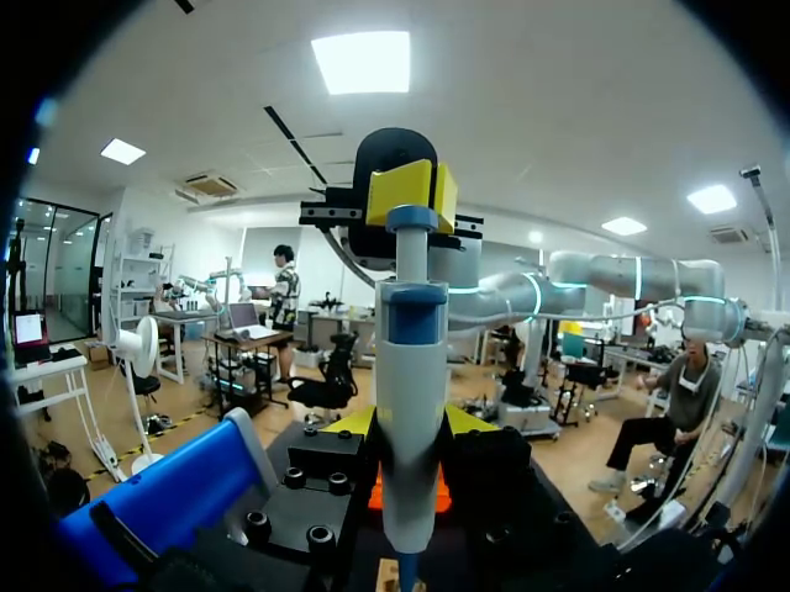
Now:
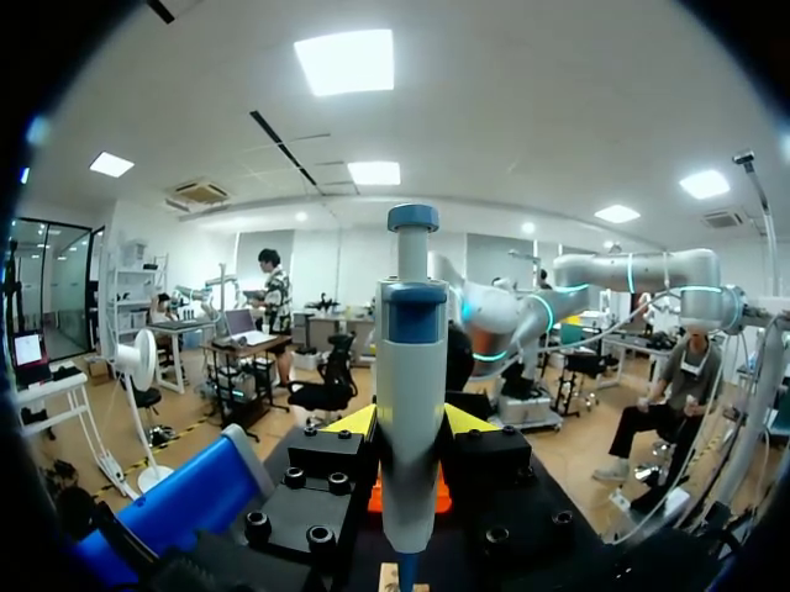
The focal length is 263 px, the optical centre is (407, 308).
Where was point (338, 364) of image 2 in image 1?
[340, 363]
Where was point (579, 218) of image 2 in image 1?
[586, 229]
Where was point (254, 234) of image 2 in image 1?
[261, 230]
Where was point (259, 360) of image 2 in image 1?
[261, 355]
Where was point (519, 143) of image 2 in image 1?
[529, 151]
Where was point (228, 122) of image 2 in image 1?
[242, 116]
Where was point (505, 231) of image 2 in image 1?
[512, 239]
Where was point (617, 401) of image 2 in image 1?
[617, 413]
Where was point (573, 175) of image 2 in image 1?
[582, 185]
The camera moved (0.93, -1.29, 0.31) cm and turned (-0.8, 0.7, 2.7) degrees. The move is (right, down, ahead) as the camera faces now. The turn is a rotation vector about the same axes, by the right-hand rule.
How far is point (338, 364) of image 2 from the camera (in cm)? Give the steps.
Match in image 1: (340, 363)
Lens distortion: small
Without the rotation = (340, 363) rotated by (0.8, -0.7, -2.7) degrees = (339, 363)
Parallax in x = 339 - 338 = 1 px, too small to triangulate
Estimated depth ≈ 204.4 cm
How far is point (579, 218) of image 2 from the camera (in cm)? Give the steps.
Match in image 1: (586, 229)
Lens distortion: too large to triangulate
Estimated depth ≈ 370.1 cm
